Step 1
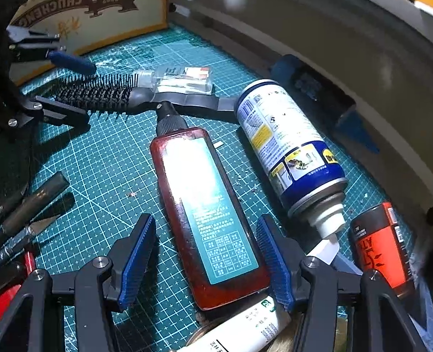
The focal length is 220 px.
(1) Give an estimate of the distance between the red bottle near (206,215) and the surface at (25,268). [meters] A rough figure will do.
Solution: approx. 0.12m
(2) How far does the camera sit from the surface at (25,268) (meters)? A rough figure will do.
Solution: approx. 0.10m
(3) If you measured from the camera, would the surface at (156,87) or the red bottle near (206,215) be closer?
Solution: the red bottle near (206,215)
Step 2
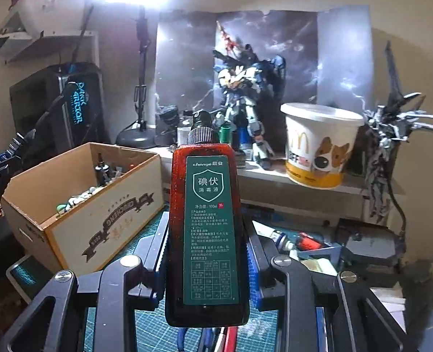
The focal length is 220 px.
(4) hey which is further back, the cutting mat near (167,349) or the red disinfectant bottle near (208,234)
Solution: the cutting mat
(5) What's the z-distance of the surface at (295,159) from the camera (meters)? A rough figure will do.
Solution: approx. 0.42m
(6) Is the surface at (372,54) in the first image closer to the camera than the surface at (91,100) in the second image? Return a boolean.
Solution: true
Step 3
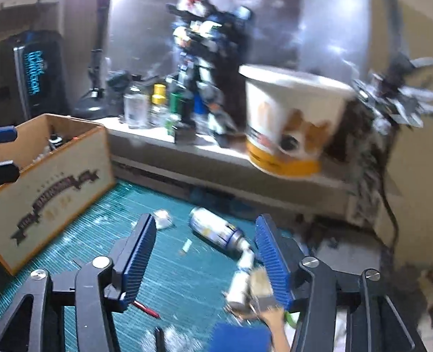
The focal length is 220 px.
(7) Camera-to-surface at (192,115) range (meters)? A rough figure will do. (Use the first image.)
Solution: approx. 0.19m
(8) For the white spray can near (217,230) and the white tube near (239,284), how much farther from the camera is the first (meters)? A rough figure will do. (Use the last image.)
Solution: approx. 0.07m
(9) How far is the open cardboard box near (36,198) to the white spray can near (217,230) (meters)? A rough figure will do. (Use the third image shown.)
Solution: approx. 0.32m
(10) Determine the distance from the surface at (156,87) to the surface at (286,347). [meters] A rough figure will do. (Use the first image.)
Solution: approx. 0.22m
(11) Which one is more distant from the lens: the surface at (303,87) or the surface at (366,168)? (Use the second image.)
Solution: the surface at (303,87)
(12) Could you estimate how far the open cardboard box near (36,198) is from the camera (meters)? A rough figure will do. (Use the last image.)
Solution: approx. 0.29m
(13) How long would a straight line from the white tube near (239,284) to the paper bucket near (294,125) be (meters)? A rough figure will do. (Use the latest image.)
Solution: approx. 0.23m
